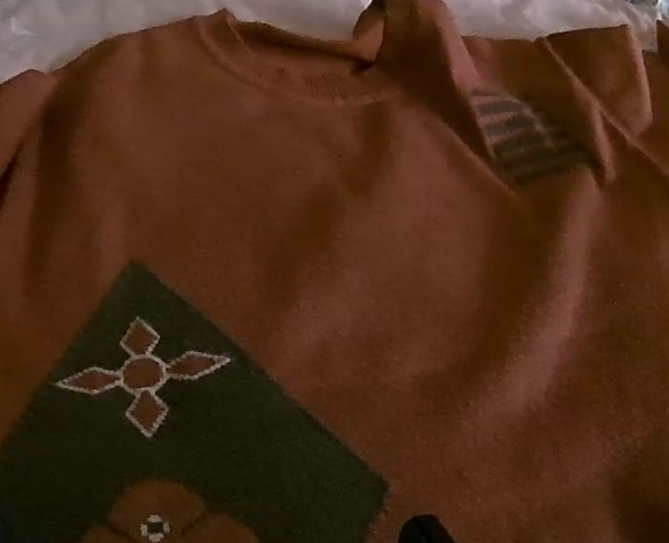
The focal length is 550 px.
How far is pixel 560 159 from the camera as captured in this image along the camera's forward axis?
14.29 inches

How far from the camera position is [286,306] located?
24.8 cm

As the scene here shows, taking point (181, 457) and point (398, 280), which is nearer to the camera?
point (181, 457)

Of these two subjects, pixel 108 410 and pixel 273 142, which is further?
pixel 273 142

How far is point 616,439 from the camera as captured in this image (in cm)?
22.3

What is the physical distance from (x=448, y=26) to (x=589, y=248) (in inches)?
7.69

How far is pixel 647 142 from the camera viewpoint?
0.38 metres

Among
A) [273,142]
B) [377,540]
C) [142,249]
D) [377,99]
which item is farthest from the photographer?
[377,99]

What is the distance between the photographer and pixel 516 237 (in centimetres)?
30.7

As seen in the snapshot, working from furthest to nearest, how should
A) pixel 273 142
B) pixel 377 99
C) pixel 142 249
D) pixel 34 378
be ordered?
1. pixel 377 99
2. pixel 273 142
3. pixel 142 249
4. pixel 34 378

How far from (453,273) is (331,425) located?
0.11m

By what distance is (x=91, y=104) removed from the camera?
315mm

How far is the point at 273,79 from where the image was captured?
1.215 feet

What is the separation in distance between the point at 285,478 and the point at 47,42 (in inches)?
15.24

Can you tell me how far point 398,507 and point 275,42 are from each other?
0.33 metres

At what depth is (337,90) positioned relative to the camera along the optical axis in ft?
1.24

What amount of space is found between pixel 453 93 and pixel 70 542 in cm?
35.7

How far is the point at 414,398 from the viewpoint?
0.23 m

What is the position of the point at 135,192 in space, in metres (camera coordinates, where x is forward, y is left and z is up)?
(0.283, 0.105, 0.045)

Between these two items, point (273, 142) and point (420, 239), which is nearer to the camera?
point (420, 239)

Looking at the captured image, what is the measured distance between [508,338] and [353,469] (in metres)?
0.10

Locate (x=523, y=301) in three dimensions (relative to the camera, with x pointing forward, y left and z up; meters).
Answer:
(0.272, -0.097, -0.012)

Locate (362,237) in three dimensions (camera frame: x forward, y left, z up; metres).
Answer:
(0.284, -0.015, 0.018)
